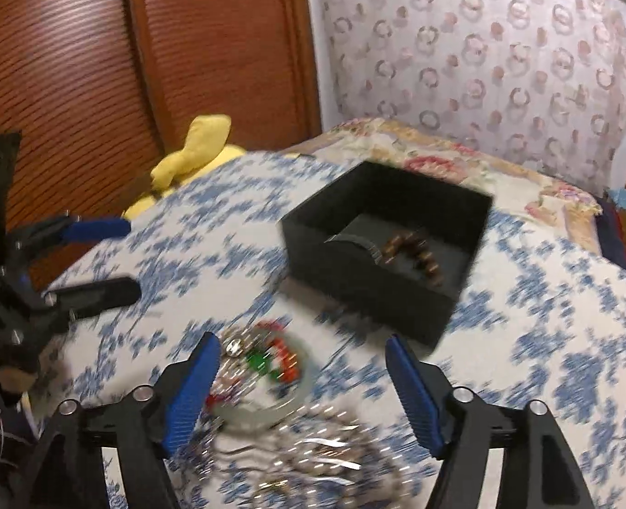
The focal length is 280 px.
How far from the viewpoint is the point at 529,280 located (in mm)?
199

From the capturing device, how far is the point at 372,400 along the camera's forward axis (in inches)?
5.81

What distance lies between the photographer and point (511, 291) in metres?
0.193

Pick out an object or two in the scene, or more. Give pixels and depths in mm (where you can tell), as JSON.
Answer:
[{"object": "black box", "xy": [364, 273], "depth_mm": 167}, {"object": "brown bead bracelet", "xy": [415, 250]}]

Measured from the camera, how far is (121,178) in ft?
2.307

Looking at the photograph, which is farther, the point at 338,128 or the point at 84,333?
the point at 338,128

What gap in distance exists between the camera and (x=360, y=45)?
1.645 m

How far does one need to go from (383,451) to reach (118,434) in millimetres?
131

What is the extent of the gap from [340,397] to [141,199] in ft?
1.992

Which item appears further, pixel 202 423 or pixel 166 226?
pixel 166 226

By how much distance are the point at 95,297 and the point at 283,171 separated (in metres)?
0.326

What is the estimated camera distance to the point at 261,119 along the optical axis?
1068mm

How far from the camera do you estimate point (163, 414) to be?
62 millimetres

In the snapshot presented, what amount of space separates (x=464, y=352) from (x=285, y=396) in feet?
0.397

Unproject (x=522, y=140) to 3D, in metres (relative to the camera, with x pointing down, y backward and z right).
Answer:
(-0.777, -1.396, 1.409)

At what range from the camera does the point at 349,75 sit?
187.1 centimetres

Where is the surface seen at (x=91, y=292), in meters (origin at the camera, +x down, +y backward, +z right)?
(0.017, -0.104, -0.107)

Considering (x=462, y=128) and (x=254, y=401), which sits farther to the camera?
(x=462, y=128)
